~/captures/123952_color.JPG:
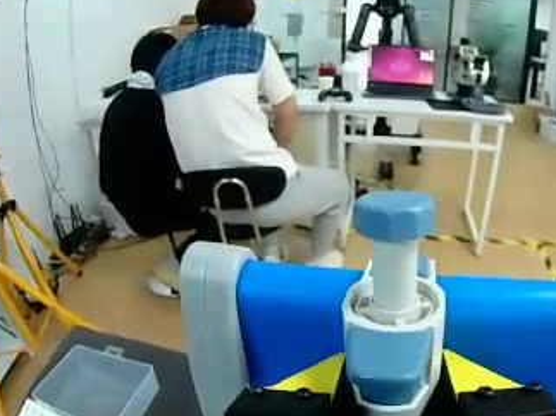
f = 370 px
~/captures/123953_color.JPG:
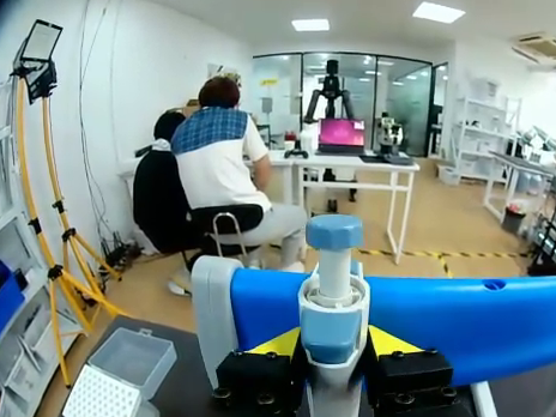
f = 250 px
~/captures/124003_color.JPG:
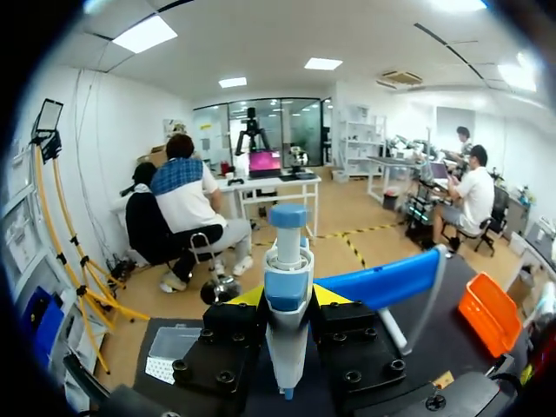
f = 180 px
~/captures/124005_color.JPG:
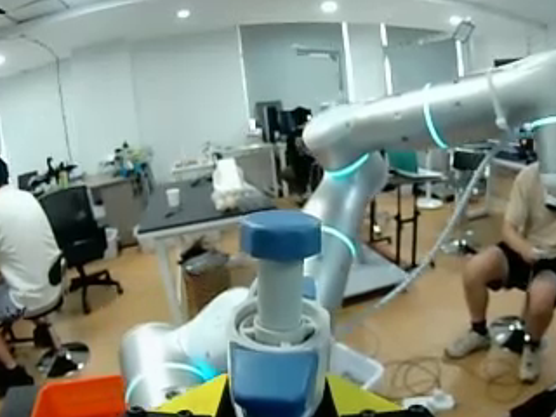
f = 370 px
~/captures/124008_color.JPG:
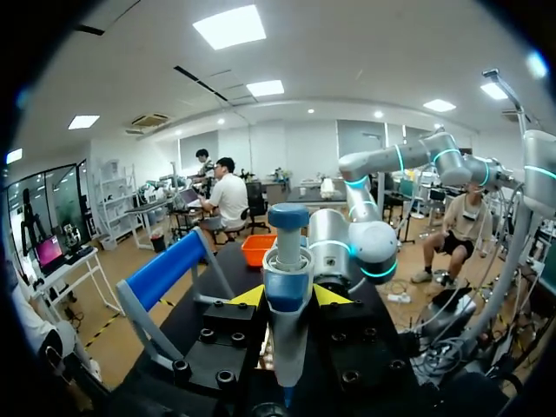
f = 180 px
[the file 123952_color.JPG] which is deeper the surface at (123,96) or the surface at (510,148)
surface at (510,148)

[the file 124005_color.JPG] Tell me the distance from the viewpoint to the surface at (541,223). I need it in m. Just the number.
1.40

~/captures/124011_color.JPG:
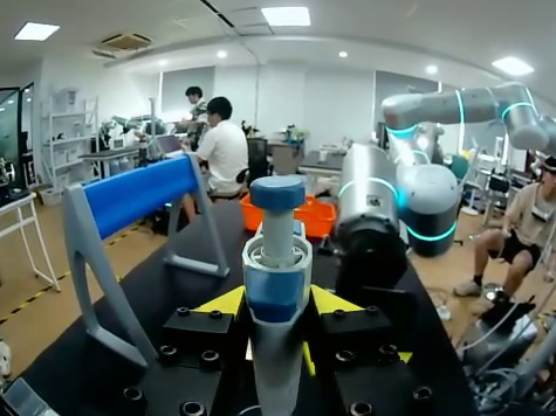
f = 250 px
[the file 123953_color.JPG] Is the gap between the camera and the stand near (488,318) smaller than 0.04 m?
no

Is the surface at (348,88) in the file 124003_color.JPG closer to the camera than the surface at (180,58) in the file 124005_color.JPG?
yes

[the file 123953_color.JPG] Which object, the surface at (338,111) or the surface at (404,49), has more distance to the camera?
surface at (404,49)

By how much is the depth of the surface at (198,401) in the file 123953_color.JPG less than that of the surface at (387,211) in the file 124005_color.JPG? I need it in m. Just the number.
3.66

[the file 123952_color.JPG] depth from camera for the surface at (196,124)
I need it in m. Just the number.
1.02

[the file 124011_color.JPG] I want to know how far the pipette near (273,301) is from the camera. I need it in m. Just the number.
0.09

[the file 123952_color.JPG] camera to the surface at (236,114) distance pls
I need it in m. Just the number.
1.00

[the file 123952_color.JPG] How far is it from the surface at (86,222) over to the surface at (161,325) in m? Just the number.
1.18

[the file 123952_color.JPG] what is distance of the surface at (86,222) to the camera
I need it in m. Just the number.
2.28

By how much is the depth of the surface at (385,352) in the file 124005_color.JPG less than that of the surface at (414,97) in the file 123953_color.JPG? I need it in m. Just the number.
2.83

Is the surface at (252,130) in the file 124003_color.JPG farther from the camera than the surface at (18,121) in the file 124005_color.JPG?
no

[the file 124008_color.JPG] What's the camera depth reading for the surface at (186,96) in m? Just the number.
2.33

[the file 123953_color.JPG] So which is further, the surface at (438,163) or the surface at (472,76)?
surface at (438,163)

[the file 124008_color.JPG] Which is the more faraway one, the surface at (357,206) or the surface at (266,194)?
surface at (266,194)

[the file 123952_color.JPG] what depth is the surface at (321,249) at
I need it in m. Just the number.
1.61

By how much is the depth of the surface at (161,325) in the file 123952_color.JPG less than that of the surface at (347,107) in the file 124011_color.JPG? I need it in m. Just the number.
3.40

